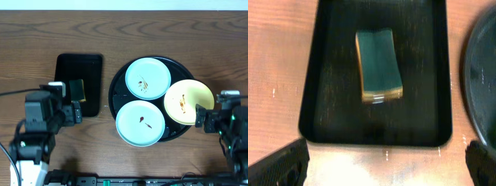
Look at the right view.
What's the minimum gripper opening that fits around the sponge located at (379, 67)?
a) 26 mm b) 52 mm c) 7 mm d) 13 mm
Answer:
b)
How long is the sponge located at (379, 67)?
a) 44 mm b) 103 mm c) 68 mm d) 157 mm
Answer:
b)
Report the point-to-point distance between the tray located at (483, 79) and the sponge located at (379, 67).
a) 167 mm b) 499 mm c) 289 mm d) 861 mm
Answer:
a)
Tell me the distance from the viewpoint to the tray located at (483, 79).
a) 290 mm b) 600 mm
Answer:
a)
